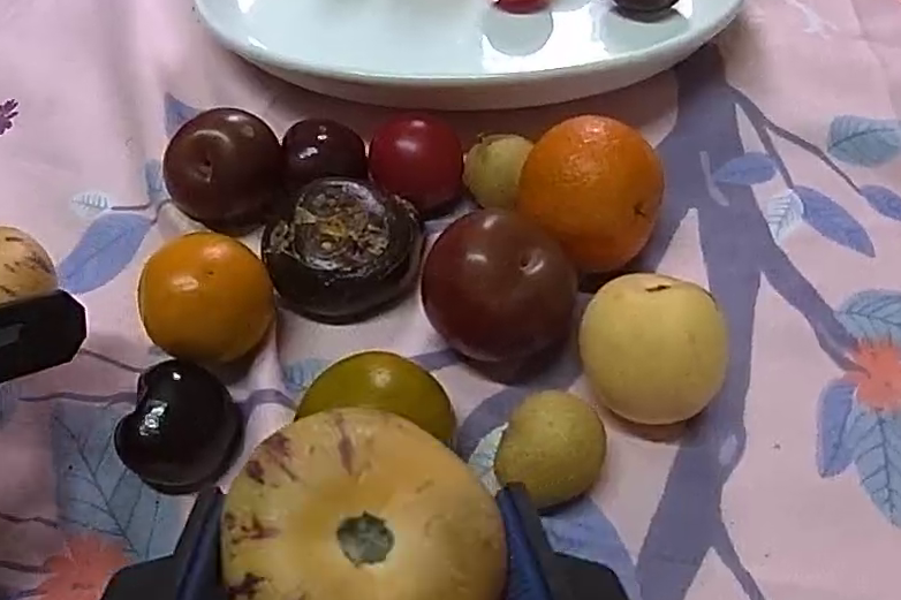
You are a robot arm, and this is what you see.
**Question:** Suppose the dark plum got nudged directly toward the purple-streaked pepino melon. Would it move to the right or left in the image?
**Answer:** left

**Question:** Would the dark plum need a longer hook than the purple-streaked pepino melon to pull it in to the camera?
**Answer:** yes

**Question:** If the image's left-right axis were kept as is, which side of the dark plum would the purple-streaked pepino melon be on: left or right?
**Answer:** left

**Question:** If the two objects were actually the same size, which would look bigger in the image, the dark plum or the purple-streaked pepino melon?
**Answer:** the purple-streaked pepino melon

